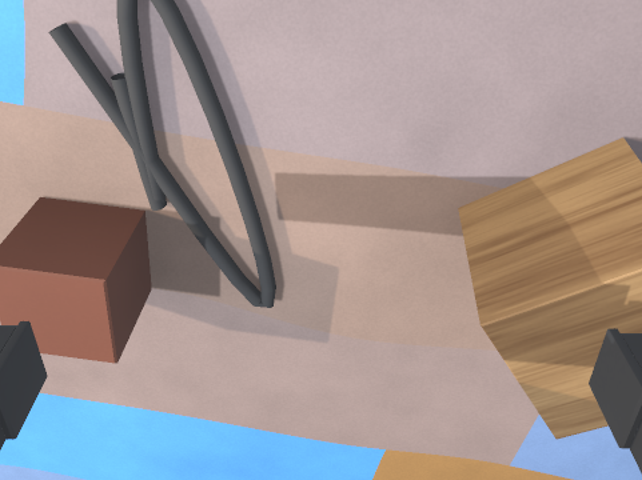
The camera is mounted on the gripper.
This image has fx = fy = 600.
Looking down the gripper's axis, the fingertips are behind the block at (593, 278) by 1.0 centimetres.
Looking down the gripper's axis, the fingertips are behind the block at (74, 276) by 3.0 centimetres.
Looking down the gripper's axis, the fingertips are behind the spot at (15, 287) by 3.1 centimetres.
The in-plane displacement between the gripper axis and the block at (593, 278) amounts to 5.3 centimetres right and 1.0 centimetres up.
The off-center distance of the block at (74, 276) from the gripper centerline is 5.8 centimetres left.
